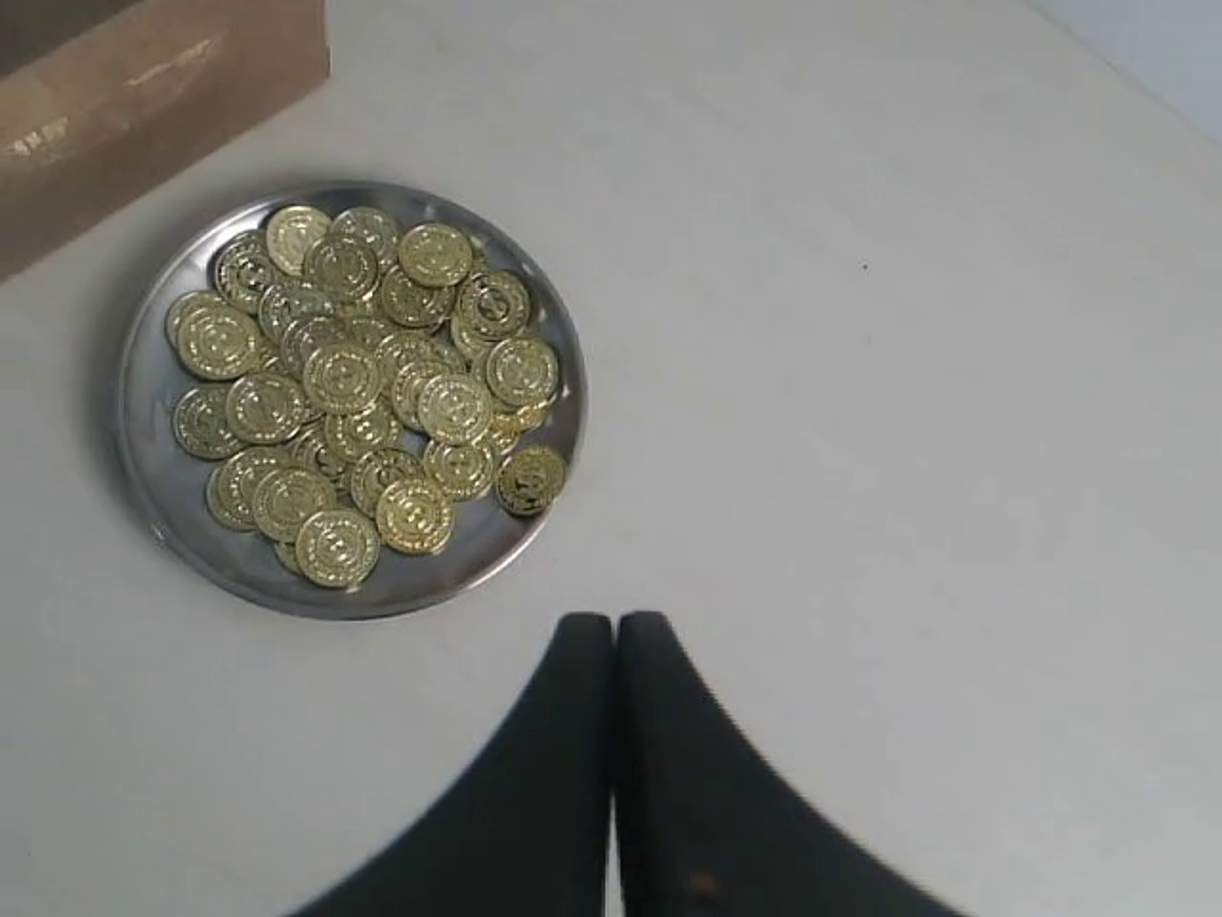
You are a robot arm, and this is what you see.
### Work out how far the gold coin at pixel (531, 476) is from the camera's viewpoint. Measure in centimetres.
That's 42.8 centimetres.

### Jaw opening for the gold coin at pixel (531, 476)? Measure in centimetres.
Just about 3.4 centimetres.

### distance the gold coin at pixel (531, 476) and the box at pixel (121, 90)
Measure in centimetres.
Around 22.8 centimetres, point to point.

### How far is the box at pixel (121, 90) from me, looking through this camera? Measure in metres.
The camera is 0.376 metres from the box at pixel (121, 90).

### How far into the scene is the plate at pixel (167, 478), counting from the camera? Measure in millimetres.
Roughly 402 millimetres from the viewpoint.

